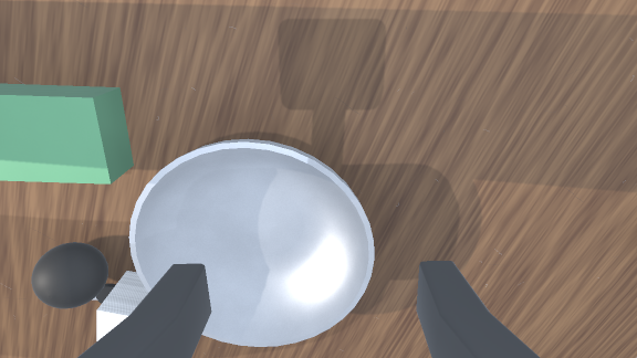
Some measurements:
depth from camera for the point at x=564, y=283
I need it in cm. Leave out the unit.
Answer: 26.1
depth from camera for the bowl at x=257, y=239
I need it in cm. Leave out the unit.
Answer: 24.6
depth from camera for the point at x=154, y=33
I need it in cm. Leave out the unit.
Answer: 20.0
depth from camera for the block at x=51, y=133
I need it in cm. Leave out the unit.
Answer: 19.5
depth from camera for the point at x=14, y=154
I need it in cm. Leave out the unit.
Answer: 20.0
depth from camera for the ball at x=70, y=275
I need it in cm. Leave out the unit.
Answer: 22.3
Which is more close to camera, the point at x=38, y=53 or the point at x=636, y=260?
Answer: point at x=38, y=53
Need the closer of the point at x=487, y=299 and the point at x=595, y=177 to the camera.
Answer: point at x=595, y=177
